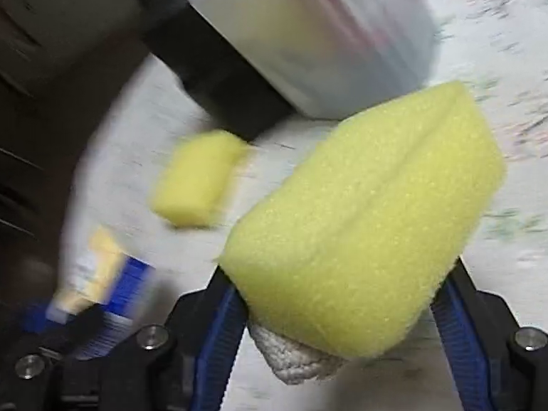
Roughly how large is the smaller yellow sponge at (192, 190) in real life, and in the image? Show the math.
True size ≈ 7.7 cm
Edges: (177, 226), (218, 130)
Apparent size = √((218 - 177)² + (226 - 130)²) = 104 px
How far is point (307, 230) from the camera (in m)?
0.095
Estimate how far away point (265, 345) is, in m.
0.107
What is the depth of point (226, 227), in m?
0.290
